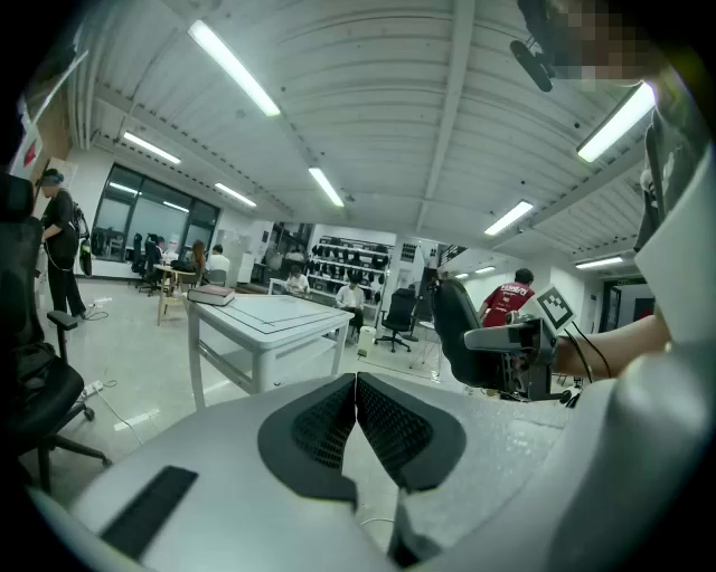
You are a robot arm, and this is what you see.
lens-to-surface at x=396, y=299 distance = 354 centimeters
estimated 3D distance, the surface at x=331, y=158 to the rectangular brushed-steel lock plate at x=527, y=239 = no rectangular brushed-steel lock plate in view
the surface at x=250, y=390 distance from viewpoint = 47 centimeters
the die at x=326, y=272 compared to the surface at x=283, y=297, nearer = not in frame
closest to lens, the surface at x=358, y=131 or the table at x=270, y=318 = the table at x=270, y=318
